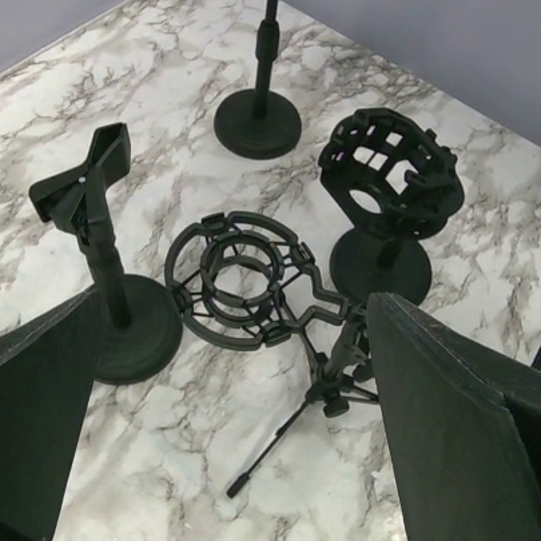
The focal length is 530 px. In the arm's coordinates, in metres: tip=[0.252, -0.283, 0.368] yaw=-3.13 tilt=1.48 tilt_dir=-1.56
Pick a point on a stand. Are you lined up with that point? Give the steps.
Stand: at (142, 322)
Where the gripper would land if it went straight down: (217, 500)
Offset right in the picture ≈ -0.079 m
Offset up in the picture ≈ 0.149 m
Picture right, in the arm's axes = (cos(yaw), sin(yaw)) = (cos(-3.13), sin(-3.13)) = (-1.000, -0.012)
Picture up, in the arm's axes = (-sin(yaw), cos(yaw)) = (0.012, -1.000)
Move = offset right * picture right + offset up * picture up = -0.079 * (-1.000, -0.012) + 0.149 * (0.012, -1.000) = (0.081, -0.148) m
Goal = tip + move = (0.252, -0.283) + (0.081, -0.148) = (0.333, -0.431) m
Length of the move = sqrt(0.081^2 + (-0.148)^2) = 0.169 m
Lined up (within 0.02 m)? 0.169 >= 0.02, so no
